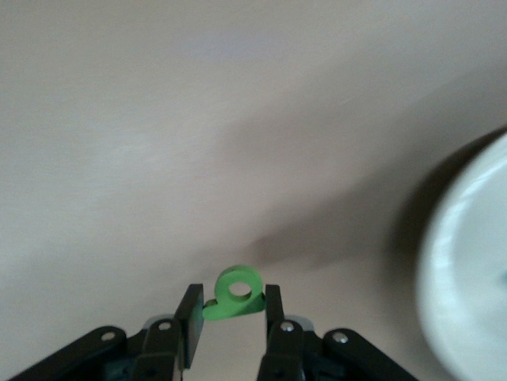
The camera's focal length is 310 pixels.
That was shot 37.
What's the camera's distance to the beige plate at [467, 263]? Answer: It's roughly 19.8 centimetres from the lens.
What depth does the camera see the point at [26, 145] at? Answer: It's roughly 20.2 centimetres from the lens.
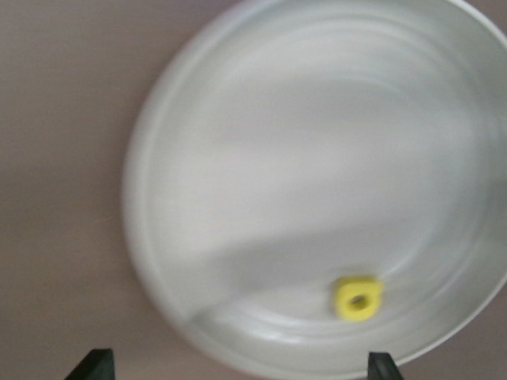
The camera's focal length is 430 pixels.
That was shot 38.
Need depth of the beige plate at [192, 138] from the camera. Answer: Approximately 19.6 centimetres.
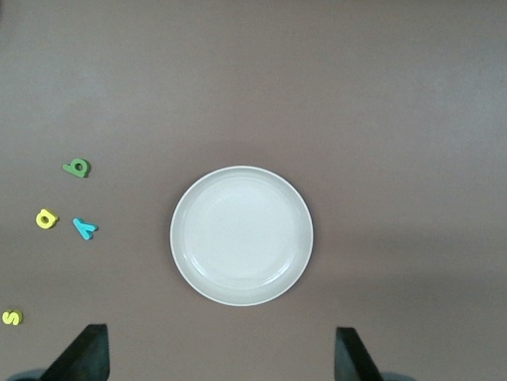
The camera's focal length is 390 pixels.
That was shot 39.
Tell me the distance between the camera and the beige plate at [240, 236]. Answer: About 55.4 centimetres.
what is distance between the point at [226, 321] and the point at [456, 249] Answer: About 35.5 centimetres.
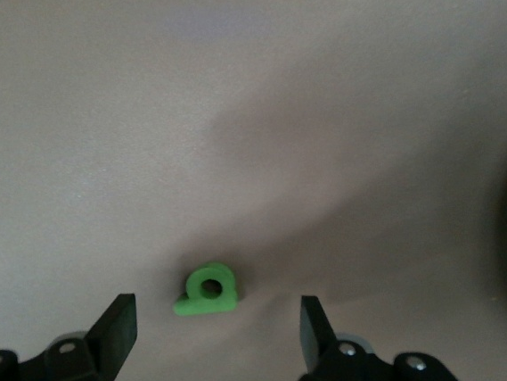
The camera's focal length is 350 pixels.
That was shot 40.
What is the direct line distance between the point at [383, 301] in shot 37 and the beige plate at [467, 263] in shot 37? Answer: ~5.9 centimetres
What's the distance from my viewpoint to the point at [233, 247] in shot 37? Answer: I'd estimate 21.0 centimetres.
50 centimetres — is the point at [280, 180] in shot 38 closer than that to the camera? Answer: Yes
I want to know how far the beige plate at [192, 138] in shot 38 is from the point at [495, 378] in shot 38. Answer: Approximately 25.2 centimetres.
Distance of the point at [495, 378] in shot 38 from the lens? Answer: The depth is 27.3 centimetres.
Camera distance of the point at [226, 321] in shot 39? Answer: Maybe 57.3 centimetres.
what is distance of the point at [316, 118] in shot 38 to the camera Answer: Roughly 20.3 centimetres.
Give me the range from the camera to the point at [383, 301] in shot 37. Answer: It's about 21.3 centimetres away.
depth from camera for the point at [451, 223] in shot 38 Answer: The point at [451, 223] in shot 38 sits about 22.6 centimetres away.
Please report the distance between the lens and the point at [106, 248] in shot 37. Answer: Approximately 21.4 centimetres.
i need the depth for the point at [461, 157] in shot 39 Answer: I'd say 54.8 centimetres.
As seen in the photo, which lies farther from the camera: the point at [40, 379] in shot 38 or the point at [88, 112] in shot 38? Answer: The point at [40, 379] in shot 38 is more distant.
